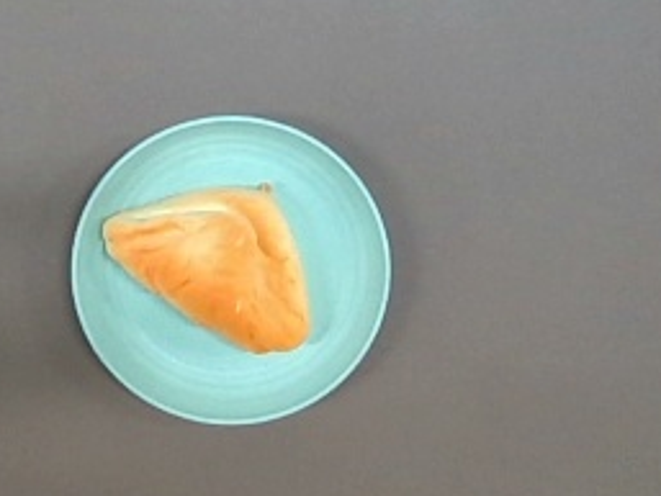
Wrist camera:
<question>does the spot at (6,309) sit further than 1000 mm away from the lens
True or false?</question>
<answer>False</answer>
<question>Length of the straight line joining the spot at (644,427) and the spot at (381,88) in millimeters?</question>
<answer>294</answer>
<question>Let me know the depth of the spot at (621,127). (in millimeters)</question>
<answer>654</answer>
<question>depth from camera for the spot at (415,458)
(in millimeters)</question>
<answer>690</answer>
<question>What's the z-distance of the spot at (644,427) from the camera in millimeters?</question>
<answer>703</answer>
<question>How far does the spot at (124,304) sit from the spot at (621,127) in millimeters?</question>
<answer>337</answer>
